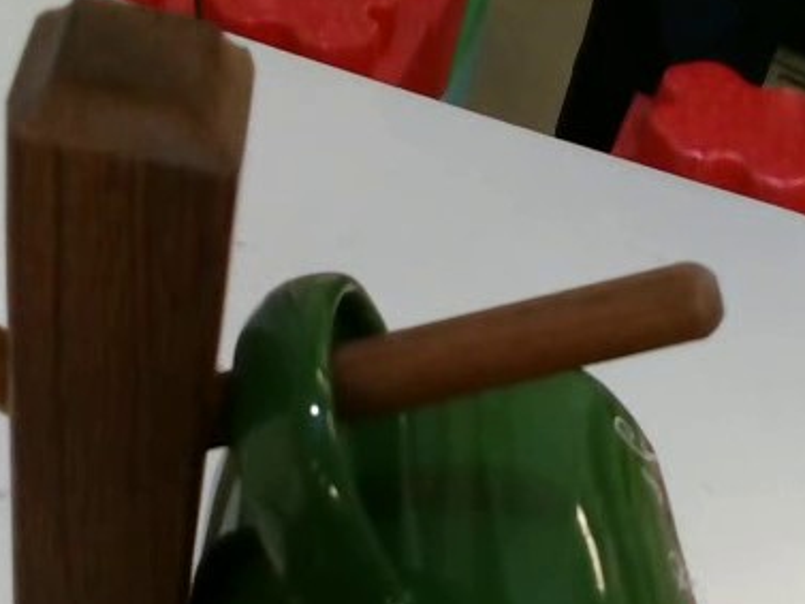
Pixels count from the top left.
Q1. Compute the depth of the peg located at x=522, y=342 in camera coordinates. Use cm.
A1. I'd estimate 14.6 cm.

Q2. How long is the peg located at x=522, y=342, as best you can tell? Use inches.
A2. I'd put the peg located at x=522, y=342 at 1.8 in.

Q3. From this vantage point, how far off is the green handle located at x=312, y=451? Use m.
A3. 0.146 m from the camera.

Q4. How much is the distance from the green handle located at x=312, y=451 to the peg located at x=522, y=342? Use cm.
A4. approx 2.7 cm

